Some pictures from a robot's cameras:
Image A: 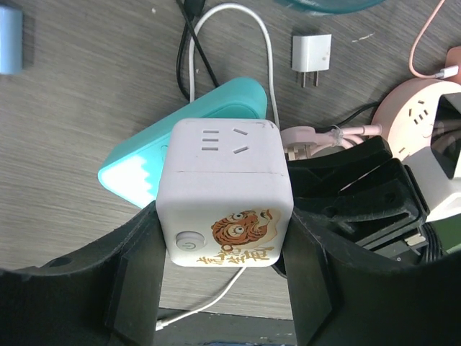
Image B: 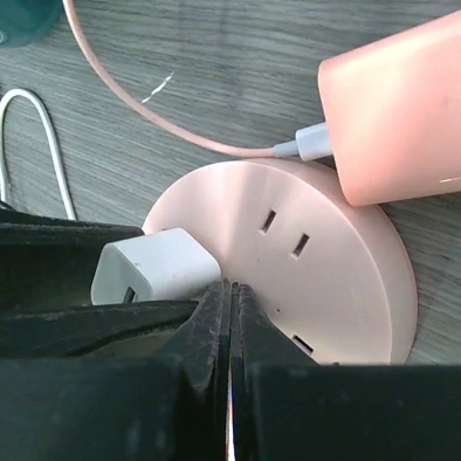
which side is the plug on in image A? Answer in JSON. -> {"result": "right"}
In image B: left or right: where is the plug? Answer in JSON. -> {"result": "left"}
